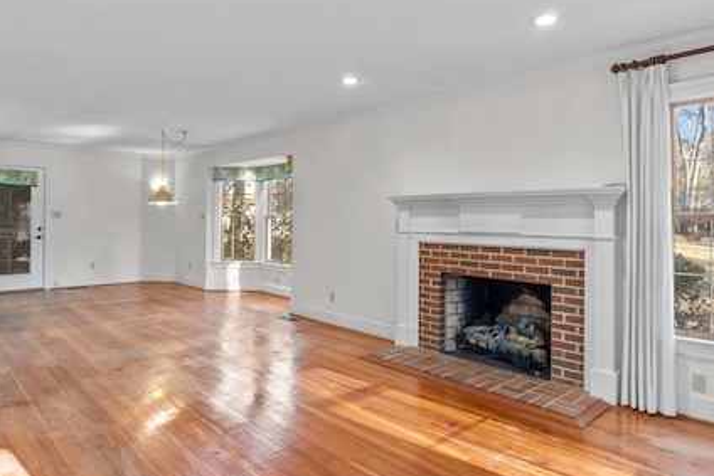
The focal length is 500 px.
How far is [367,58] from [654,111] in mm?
2065

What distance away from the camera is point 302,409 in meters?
3.38

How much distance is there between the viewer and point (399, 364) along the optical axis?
14.2 feet

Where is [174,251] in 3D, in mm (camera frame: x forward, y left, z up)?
(9636, 3508, -261)

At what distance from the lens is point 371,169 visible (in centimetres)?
563

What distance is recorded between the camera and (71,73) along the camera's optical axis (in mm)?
4350

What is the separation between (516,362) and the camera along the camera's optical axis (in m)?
4.28

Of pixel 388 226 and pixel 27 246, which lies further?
pixel 27 246

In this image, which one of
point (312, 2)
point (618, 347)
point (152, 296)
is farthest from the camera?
point (152, 296)

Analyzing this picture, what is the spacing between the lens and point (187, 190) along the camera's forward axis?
30.1ft

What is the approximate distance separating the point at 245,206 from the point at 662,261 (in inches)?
272

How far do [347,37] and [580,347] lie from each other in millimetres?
2805

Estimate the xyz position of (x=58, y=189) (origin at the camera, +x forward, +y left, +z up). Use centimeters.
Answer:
(855, 507, 83)

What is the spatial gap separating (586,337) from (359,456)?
197cm

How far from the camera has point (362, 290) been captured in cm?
571

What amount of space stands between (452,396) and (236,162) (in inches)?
220

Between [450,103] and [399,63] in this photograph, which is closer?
[399,63]

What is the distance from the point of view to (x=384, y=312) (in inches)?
214

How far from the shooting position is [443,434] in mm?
2990

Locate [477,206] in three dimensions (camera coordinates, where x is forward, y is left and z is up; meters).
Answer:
(4.31, -1.05, 0.28)

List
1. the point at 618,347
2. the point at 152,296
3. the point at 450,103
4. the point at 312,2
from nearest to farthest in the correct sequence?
the point at 312,2 → the point at 618,347 → the point at 450,103 → the point at 152,296

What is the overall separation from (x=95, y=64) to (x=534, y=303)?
422cm

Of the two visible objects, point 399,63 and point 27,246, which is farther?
point 27,246
